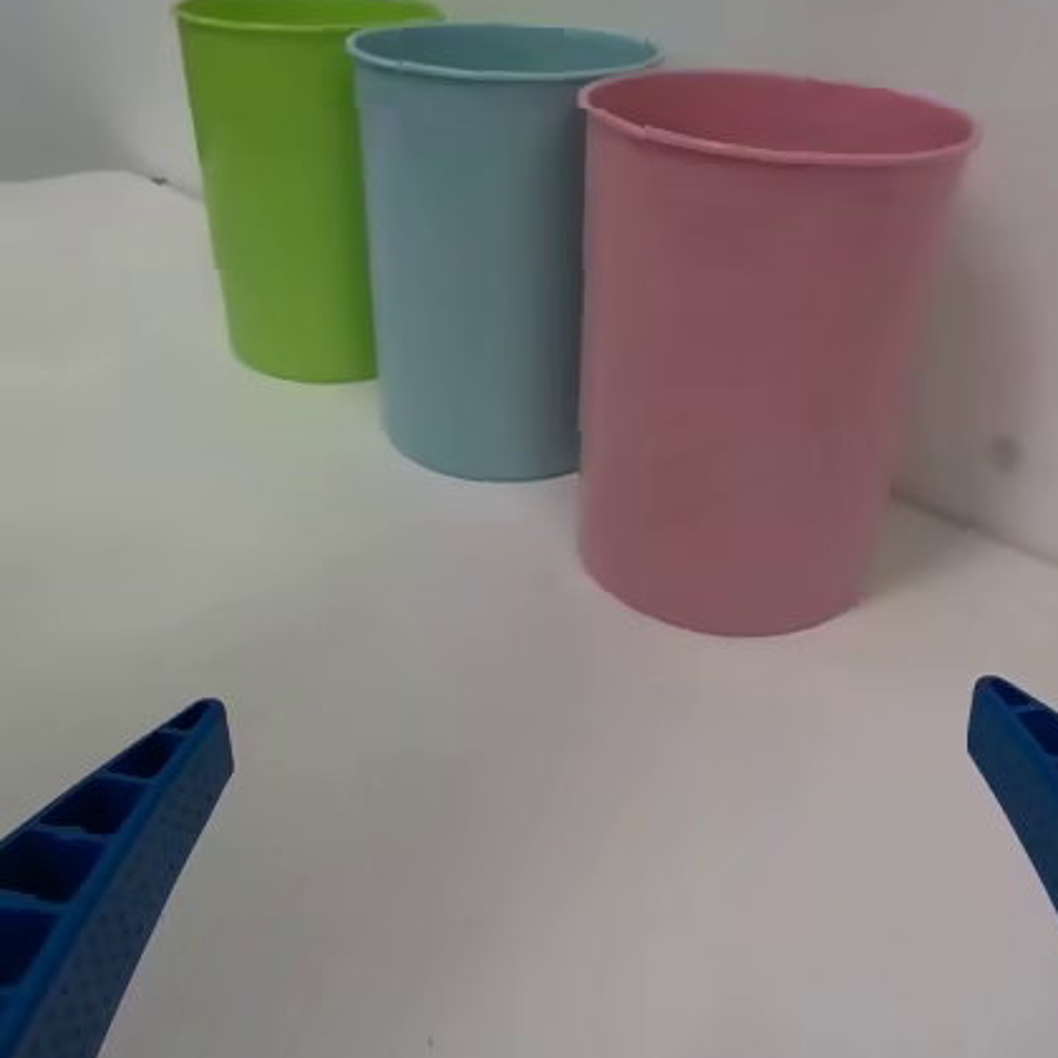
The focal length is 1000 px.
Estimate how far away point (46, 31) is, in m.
1.073
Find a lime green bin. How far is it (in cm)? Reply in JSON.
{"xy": [275, 119], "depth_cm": 56.3}
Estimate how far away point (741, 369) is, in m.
0.389
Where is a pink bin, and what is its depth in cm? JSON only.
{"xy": [754, 298], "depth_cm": 37.2}
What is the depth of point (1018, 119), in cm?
45.2
